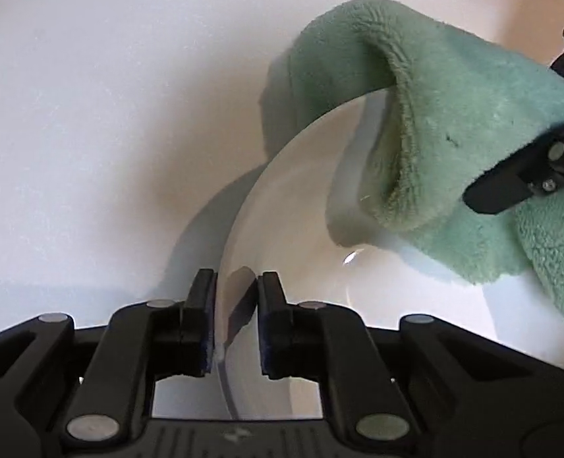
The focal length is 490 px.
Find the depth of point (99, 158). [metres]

Approximately 0.220 metres

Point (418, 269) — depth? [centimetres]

Approximately 21.2 centimetres

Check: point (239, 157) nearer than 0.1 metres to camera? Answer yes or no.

No

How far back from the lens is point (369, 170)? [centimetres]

Approximately 18.3 centimetres

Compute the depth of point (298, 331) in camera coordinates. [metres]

Approximately 0.108 metres

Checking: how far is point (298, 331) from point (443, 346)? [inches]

Approximately 1.3 inches

